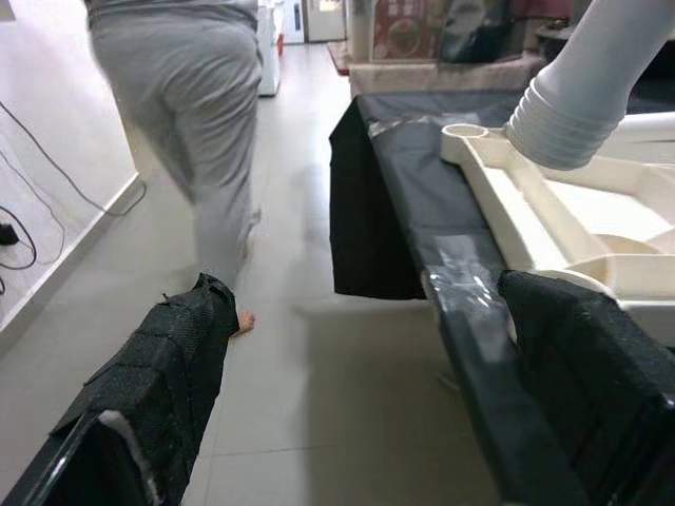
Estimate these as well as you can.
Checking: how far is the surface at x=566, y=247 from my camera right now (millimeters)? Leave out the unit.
347
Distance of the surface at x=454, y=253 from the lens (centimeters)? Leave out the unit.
37.1
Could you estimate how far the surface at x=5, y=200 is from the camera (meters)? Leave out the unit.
1.237
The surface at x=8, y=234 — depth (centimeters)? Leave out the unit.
124.1
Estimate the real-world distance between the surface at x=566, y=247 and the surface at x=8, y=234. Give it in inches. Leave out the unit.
57.4
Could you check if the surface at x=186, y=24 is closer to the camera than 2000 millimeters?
yes
